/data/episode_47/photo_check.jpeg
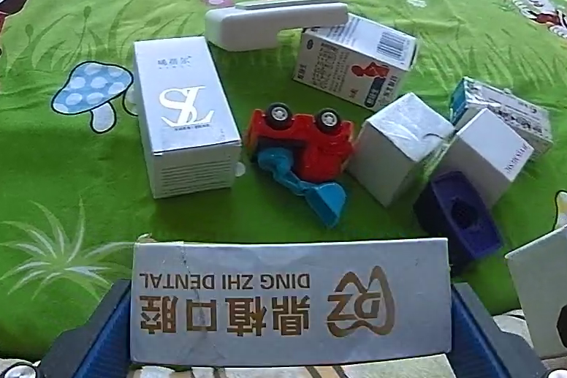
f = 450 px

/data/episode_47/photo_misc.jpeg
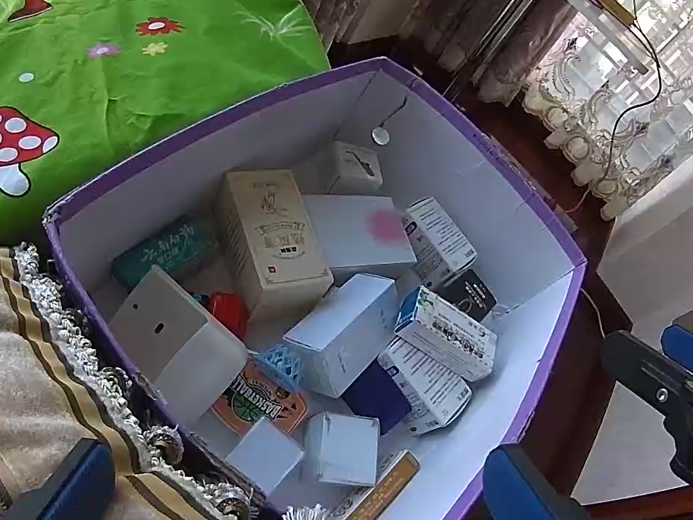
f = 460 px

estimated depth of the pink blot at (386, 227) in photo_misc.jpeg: 0.36 m.
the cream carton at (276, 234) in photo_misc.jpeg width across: 0.06 m.
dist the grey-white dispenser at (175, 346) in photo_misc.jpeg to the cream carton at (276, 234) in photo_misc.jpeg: 0.10 m.
